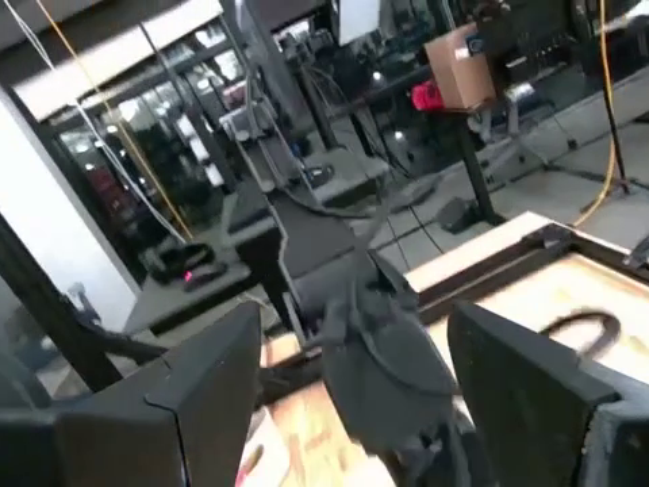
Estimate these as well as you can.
How much is the distance from pixel 2,236 to pixel 130,195? [meters] A rough figure will do. Just the number. 3.2
Range to pixel 130,195? [meters] A rough figure will do. Just the number. 3.5
Find the depth of pixel 3,245. [meters] A rough figure will do. Just the number. 0.5
What's the distance from my viewpoint to pixel 614,190? [meters] A rough figure will do. Just the number. 2.4
Find the depth of pixel 626,23. [meters] A rough figure will do. Just the number. 2.2
